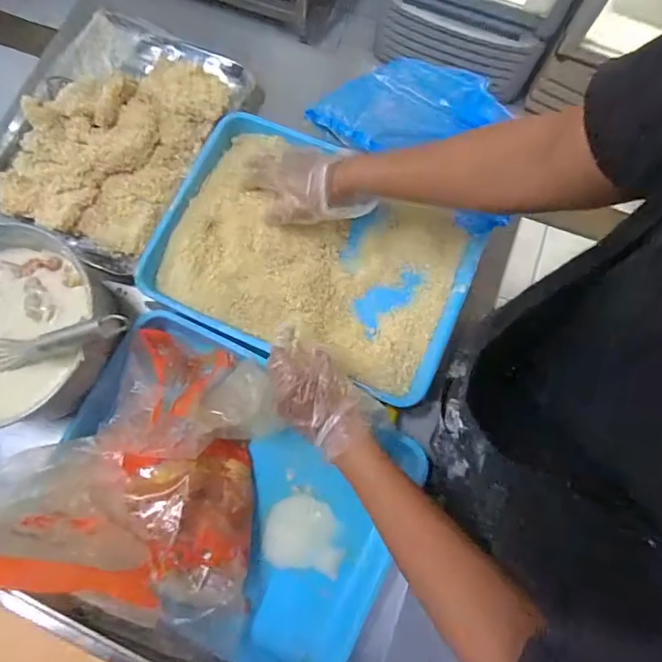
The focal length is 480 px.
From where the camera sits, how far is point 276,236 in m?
0.647

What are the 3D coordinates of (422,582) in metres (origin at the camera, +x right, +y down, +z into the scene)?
(0.076, 0.208, 0.408)

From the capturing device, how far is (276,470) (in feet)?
1.976

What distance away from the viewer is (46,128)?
2.164 feet

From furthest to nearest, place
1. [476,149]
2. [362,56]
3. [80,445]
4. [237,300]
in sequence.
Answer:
1. [362,56]
2. [237,300]
3. [80,445]
4. [476,149]

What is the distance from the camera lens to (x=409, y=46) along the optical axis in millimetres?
1534

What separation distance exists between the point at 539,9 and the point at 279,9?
0.844m

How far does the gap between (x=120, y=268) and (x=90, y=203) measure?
0.099 m

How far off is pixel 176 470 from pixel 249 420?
0.099 metres

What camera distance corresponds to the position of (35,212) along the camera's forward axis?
0.631 metres

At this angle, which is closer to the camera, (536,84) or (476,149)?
(476,149)

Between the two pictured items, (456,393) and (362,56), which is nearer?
(456,393)

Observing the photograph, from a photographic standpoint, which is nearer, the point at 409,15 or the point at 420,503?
the point at 420,503

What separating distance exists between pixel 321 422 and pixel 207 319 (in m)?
0.216

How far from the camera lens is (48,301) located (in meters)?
0.575

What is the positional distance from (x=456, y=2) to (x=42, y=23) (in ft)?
5.164

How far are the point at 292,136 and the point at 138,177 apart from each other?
227 mm

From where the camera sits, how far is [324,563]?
0.600m

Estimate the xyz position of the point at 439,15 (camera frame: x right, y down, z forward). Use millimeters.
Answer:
(332, -968, 1424)

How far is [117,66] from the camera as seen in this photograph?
717mm

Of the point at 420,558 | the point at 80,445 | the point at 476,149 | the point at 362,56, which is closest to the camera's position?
the point at 420,558

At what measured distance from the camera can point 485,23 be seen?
140.1 centimetres

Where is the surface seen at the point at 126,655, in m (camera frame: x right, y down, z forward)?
(-0.188, 0.297, 0.445)
